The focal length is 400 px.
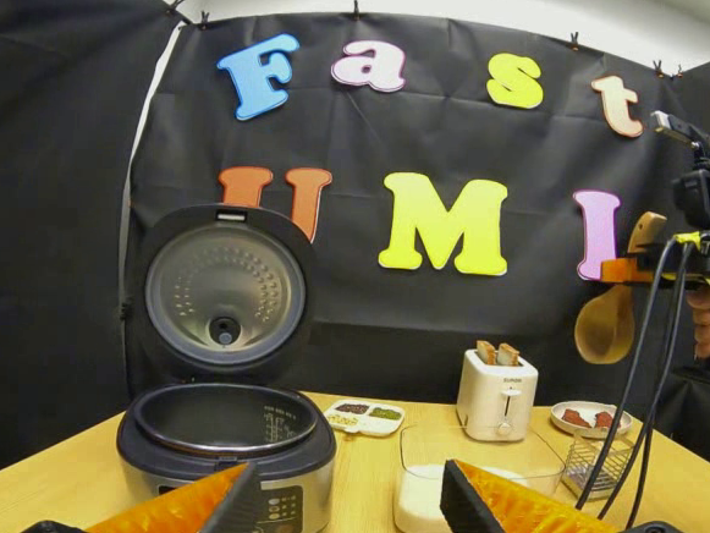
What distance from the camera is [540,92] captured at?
0.999m

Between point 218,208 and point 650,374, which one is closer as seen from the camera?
point 218,208

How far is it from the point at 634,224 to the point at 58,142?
1.574 metres

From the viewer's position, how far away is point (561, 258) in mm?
933

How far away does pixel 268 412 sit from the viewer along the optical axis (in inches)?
17.68

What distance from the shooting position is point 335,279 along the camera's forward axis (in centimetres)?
96.5

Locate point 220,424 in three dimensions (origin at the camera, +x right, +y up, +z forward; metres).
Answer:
(-0.170, -0.220, 0.429)

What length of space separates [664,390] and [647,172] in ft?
2.395

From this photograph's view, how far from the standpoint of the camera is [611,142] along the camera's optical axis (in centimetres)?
95.6

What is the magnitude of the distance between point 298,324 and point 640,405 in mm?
976

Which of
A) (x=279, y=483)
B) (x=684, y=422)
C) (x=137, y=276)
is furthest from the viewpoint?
(x=684, y=422)

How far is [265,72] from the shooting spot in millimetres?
1038

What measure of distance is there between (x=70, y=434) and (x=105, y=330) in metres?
0.355

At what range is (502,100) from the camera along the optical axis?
0.999m

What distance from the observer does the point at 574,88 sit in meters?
0.975

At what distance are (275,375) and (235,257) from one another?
18.3 centimetres

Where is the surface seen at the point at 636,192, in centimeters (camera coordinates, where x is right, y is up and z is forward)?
(82.0, 26.8, 91.4)

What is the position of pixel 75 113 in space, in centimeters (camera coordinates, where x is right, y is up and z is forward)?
(-73.5, 47.7, 75.2)

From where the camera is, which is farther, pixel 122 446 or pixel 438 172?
pixel 438 172

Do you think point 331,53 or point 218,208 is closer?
point 218,208

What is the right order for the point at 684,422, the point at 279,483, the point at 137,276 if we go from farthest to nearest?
the point at 684,422
the point at 137,276
the point at 279,483

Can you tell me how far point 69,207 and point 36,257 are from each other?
6.73 inches

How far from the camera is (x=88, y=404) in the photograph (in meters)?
0.827
